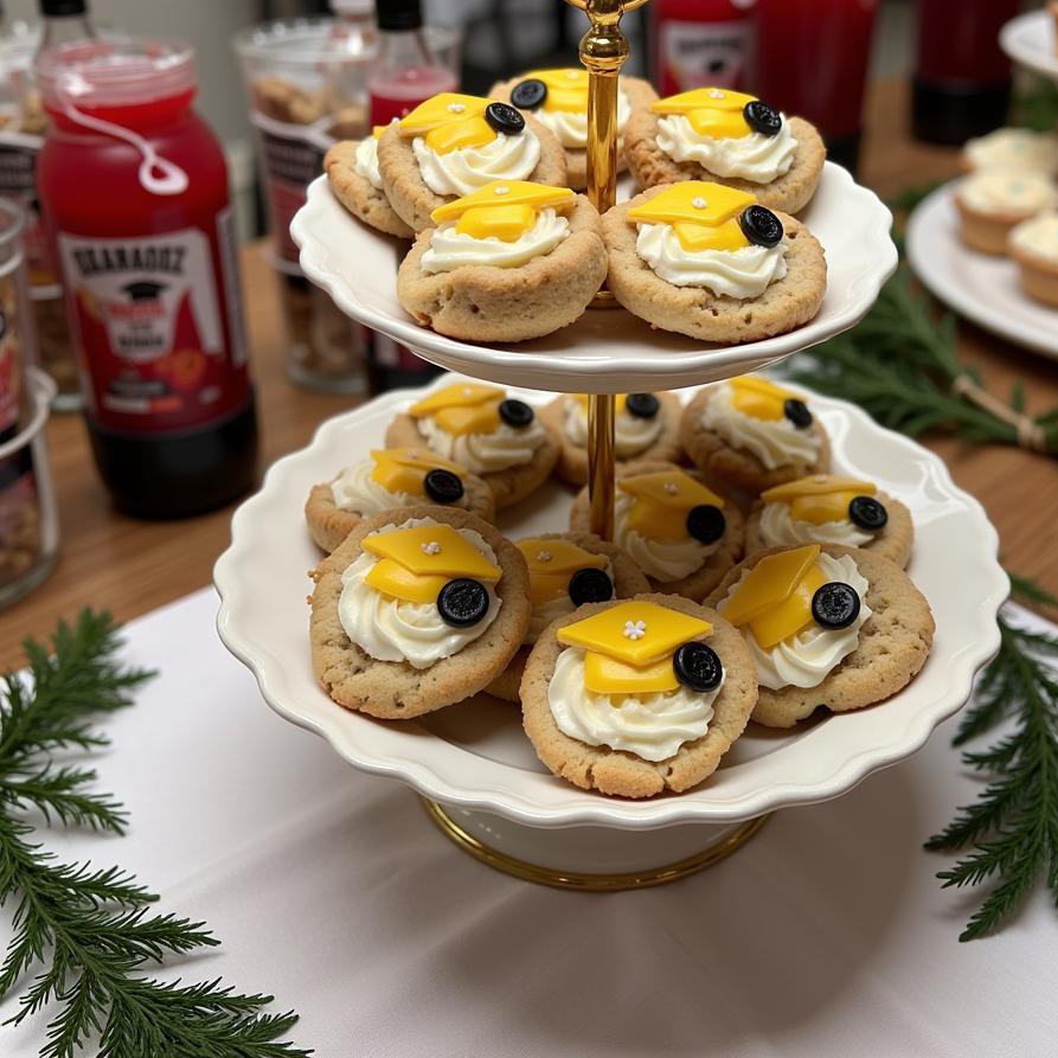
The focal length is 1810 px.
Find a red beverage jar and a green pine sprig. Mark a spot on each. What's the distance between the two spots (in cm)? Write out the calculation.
Red beverage jar: at (148, 276), depth ≈ 68.8 cm
Green pine sprig: at (1031, 783), depth ≈ 59.5 cm
Offset in the image plane ≈ 36.0 cm
Depth offset = 68.8 − 59.5 = 9.3 cm
Straight-line distance = √(offset in the image plane² + depth offset²) = √(36.0² + 9.3²) = 37.2 cm
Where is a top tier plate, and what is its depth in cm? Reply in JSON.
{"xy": [602, 328], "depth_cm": 54.0}
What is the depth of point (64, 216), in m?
0.674
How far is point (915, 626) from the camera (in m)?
0.549
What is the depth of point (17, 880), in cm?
55.5
